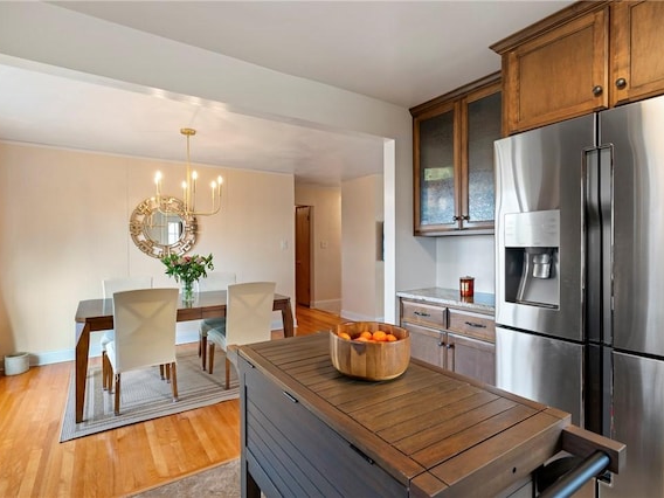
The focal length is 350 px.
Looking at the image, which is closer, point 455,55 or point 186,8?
point 186,8

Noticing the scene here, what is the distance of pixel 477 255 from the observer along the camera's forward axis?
284 cm

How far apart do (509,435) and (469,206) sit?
1.98m

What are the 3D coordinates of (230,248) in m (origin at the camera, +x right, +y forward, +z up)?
(-1.42, 4.90, 0.01)

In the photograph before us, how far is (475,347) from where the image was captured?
227cm

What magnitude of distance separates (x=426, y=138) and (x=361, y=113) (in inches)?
23.5

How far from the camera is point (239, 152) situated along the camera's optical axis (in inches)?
160

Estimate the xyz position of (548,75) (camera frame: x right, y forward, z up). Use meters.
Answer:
(1.07, 1.79, 0.86)

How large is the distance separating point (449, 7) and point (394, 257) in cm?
167

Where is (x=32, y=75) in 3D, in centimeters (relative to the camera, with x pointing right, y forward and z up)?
(-187, 212, 108)

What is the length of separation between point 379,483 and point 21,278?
4.46 meters

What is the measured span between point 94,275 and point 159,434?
2434 mm

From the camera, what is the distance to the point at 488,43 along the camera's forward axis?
6.38 feet

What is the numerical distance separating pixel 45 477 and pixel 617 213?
10.4 ft

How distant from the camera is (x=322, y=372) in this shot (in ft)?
3.75

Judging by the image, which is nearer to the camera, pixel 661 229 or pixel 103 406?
pixel 661 229

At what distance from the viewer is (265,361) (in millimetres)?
1245

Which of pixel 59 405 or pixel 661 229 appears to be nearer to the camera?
pixel 661 229

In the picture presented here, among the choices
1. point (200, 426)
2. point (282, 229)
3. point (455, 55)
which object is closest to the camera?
point (455, 55)

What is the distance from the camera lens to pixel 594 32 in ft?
5.31

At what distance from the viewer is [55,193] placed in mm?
3767

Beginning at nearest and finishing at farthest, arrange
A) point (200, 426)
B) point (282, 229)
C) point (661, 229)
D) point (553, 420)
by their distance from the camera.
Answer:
1. point (553, 420)
2. point (661, 229)
3. point (200, 426)
4. point (282, 229)

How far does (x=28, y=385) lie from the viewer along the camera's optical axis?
3.17 metres
